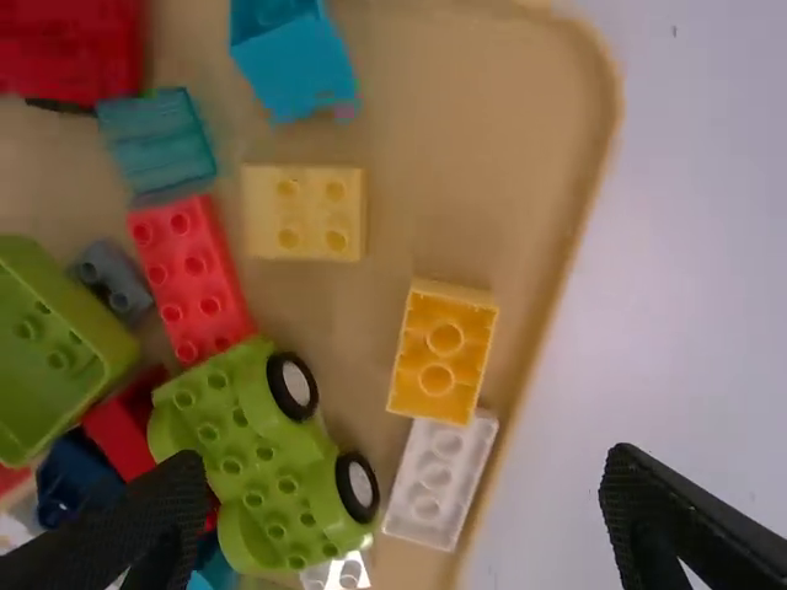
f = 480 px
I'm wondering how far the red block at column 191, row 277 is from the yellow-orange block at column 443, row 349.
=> 99 millimetres
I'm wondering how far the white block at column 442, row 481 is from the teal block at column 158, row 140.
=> 167 millimetres
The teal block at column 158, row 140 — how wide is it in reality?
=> 35 millimetres
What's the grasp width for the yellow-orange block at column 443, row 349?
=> 32 millimetres
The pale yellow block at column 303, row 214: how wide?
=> 43 millimetres
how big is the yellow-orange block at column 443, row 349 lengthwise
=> 50 millimetres
